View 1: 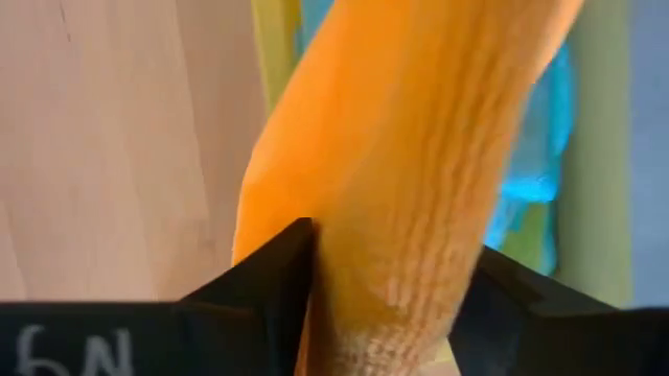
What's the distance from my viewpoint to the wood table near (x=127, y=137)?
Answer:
That's 0.235 m.
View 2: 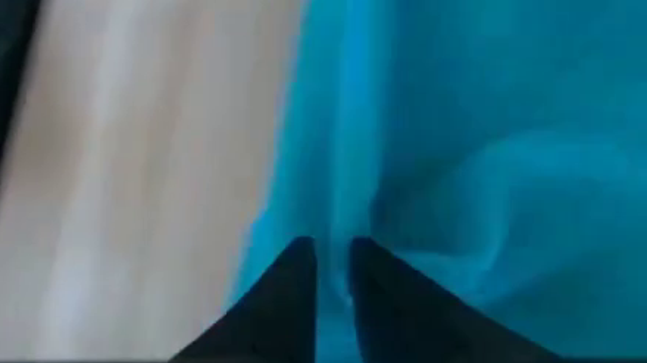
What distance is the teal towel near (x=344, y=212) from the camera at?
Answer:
It's 0.140 m away.
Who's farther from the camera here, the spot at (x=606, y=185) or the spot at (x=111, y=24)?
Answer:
My answer is the spot at (x=111, y=24).
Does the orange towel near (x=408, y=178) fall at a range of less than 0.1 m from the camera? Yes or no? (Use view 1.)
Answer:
Yes.
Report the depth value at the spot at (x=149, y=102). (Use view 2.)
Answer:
Its depth is about 0.187 m.
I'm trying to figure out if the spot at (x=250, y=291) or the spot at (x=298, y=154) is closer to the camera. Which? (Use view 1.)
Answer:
It's the spot at (x=250, y=291).
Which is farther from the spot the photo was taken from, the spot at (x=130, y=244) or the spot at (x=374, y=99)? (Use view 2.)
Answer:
The spot at (x=130, y=244) is further.
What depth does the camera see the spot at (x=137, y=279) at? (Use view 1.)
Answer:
The depth is 0.246 m.
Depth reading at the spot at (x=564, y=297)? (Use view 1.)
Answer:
Somewhere near 0.063 m.
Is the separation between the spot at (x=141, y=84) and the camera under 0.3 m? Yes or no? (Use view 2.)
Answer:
Yes.
